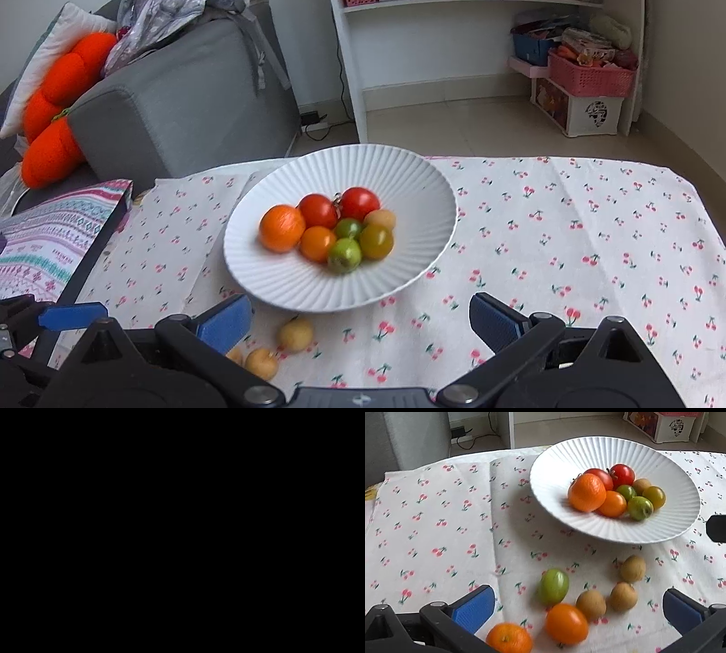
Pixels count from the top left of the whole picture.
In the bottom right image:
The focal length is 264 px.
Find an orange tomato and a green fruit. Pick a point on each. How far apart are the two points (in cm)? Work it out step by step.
Orange tomato: pixel (567, 623), depth ≈ 20.1 cm
Green fruit: pixel (553, 587), depth ≈ 22.8 cm
Difference across the image ≈ 2.7 cm
Depth difference = 22.8 - 20.1 = 2.7 cm
Straight-line distance = √(difference across the image² + depth difference²) = √(2.7² + 2.7²) = 3.8 cm
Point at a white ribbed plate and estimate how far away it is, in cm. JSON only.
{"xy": [551, 471], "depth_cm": 32.6}
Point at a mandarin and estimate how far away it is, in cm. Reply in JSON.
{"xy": [510, 642], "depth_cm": 18.3}
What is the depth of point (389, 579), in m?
0.232
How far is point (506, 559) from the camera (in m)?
0.268
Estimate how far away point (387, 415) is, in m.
0.285
